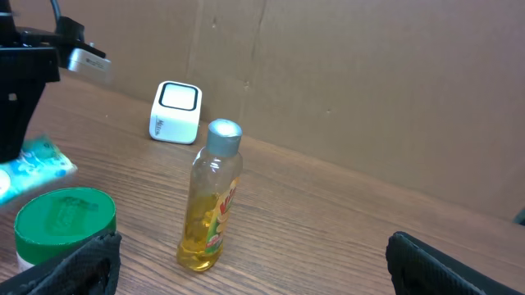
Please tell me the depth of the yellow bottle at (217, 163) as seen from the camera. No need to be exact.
approx. 9 inches
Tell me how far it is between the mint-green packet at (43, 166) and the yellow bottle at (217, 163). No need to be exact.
approx. 7 inches
